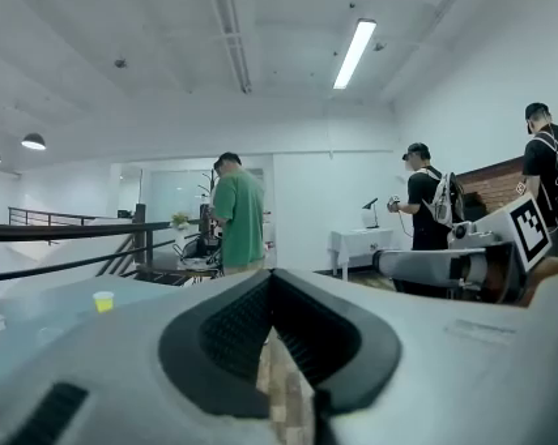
Given pixel (237, 217) and pixel (293, 193), the farther one from the lens is pixel (293, 193).
Given pixel (145, 152) and pixel (239, 67), the farther one from the lens is pixel (145, 152).
Given pixel (229, 234) and pixel (386, 81), the farther one from the lens is pixel (386, 81).
The distance from the camera to pixel (367, 161) comes out to 336 cm.
Taking depth into account, pixel (386, 81) and pixel (239, 67) are 265 cm apart.
